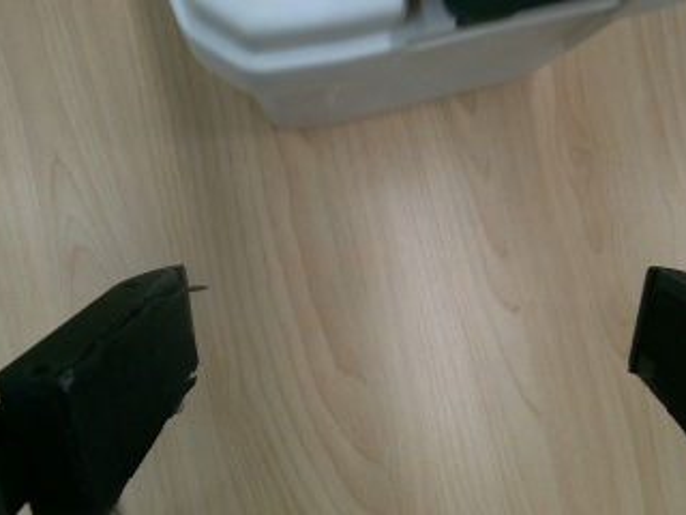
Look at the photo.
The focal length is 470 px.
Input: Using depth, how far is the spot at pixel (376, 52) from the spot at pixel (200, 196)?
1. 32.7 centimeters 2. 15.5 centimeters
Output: 2
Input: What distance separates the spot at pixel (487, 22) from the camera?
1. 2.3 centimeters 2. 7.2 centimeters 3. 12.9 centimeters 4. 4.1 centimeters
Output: 3
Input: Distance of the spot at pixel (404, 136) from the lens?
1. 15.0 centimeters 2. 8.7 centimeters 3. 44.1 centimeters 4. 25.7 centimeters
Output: 4
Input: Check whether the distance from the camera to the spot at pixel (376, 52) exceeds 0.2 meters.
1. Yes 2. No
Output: 2
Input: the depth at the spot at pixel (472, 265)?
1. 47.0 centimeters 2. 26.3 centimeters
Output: 2
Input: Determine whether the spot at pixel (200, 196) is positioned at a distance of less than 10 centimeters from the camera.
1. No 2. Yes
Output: 1
